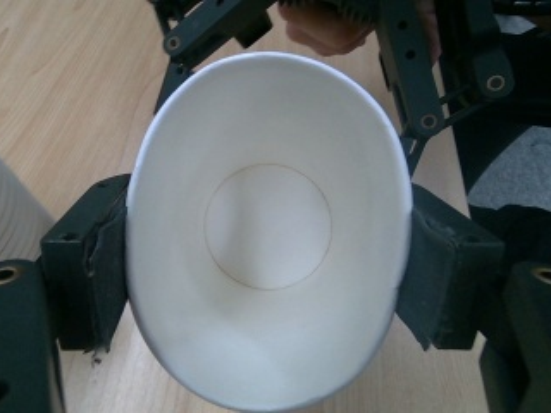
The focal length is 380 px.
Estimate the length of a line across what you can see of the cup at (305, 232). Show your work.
Physical span ≈ 6.7 cm
Edge pixels: (128, 232), (408, 232)
Apparent span = 408 - 128 = 280 px
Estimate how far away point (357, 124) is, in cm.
9.3
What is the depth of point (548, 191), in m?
1.011
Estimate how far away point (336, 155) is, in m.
0.104
